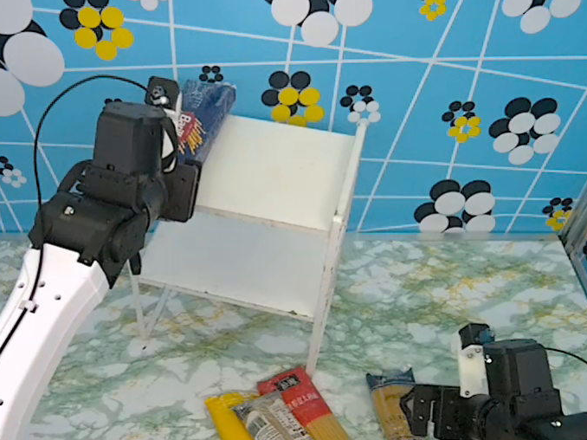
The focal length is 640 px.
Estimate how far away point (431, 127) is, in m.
1.09
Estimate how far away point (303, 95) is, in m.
1.03
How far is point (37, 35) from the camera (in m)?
0.95
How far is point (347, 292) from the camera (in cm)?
114.3
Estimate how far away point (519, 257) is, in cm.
119.4
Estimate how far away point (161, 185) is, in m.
0.67
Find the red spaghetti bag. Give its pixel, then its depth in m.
(292, 387), 0.984 m
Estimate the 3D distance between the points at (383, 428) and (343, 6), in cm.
62.3
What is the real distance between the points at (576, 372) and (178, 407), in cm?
64.8
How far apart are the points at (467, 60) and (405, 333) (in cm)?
44.7
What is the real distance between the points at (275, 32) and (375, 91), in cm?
19.6
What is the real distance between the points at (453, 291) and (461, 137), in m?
0.27
